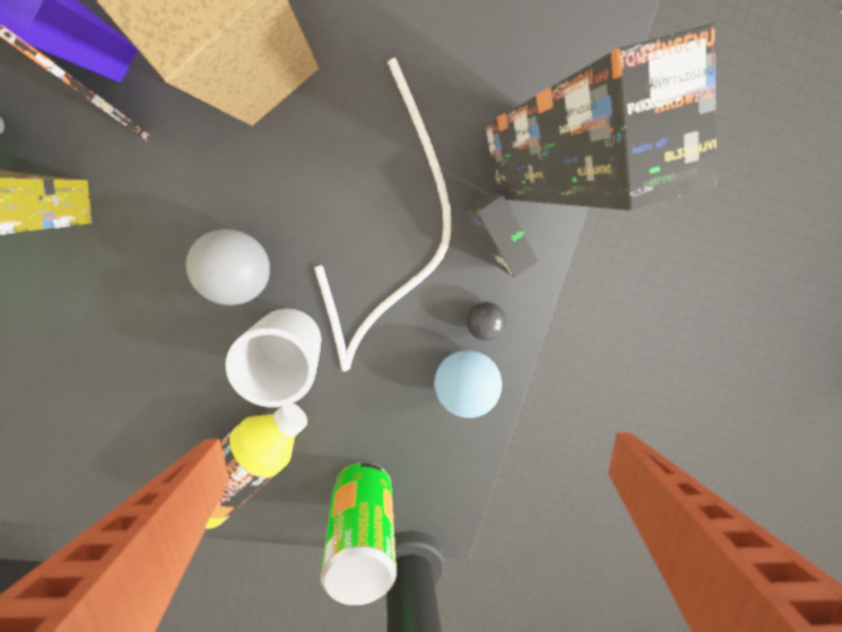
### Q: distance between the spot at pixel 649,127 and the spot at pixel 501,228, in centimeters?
17

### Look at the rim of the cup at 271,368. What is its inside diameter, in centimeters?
6

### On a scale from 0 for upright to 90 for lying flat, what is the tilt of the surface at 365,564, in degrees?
90

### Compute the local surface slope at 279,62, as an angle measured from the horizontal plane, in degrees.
90

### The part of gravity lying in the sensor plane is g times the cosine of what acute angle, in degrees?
71

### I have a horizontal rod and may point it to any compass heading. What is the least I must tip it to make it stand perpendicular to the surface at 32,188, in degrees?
0

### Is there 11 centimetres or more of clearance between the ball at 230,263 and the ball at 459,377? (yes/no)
Yes

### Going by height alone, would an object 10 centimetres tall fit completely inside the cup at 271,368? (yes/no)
No

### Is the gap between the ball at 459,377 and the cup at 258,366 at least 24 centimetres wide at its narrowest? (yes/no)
No

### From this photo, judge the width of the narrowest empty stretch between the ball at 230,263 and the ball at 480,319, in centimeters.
19

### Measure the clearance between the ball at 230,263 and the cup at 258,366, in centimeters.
2

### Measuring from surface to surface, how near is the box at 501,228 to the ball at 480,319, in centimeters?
3

